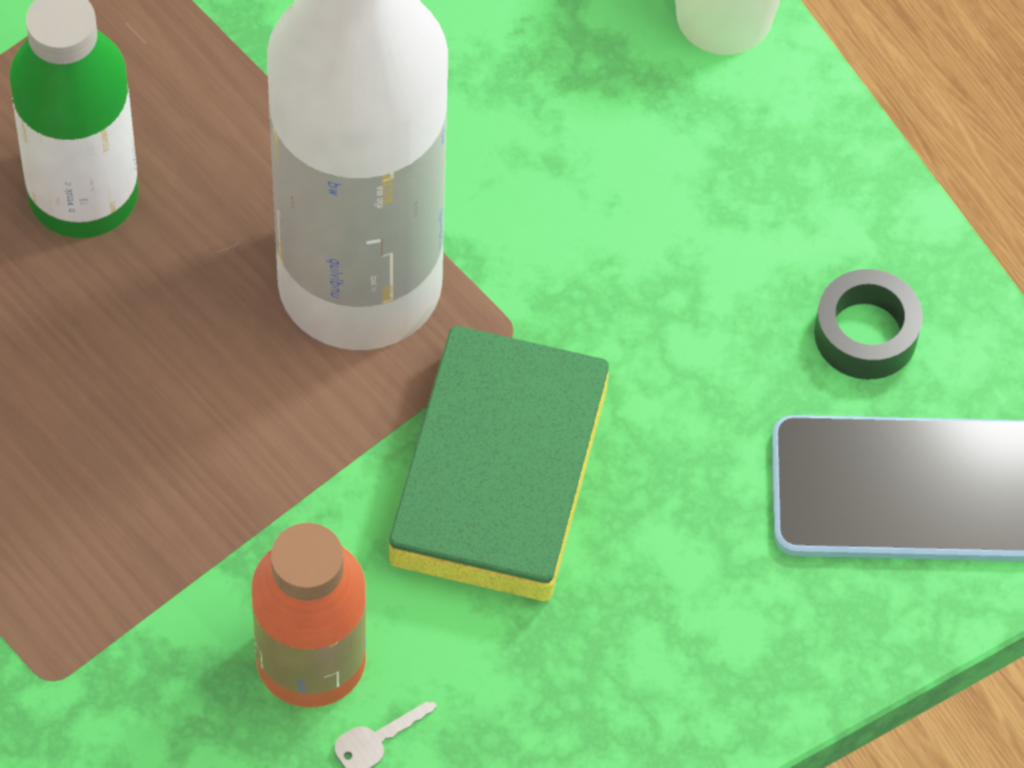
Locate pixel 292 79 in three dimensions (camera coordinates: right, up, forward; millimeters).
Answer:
(-91, 126, 1630)

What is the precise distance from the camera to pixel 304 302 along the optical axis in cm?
177.5

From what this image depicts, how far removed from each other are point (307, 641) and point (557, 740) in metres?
0.128

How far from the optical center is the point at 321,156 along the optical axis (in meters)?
1.654

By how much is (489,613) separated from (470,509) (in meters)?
0.047

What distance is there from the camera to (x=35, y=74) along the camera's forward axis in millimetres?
1722

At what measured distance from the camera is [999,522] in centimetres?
175.3

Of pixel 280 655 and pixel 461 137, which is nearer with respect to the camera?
pixel 280 655

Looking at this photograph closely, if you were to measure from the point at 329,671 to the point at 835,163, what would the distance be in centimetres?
36.6

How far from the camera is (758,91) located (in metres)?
1.869

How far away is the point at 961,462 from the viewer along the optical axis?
176.7 cm

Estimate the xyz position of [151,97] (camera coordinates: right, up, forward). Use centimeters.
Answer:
(-17.1, 13.6, 185.7)

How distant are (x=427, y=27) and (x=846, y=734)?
0.360 m

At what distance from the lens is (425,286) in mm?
1774

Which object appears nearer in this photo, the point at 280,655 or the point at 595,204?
the point at 280,655

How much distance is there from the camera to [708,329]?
1.806 meters
